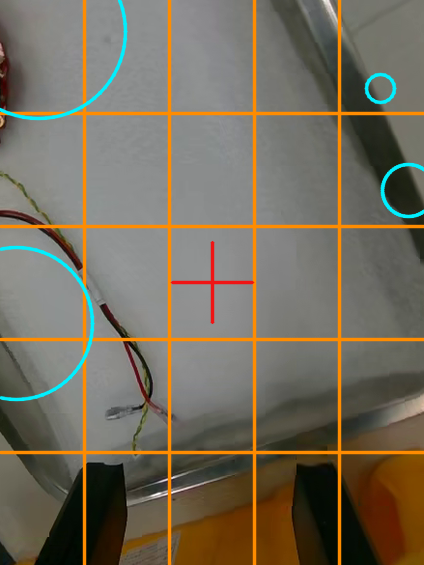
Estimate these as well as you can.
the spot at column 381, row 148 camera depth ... 150mm
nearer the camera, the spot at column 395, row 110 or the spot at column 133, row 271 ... the spot at column 395, row 110
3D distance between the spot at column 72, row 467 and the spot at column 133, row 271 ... 137mm
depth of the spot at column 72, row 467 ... 241mm
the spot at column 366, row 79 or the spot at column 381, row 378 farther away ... the spot at column 381, row 378
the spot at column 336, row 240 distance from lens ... 186mm
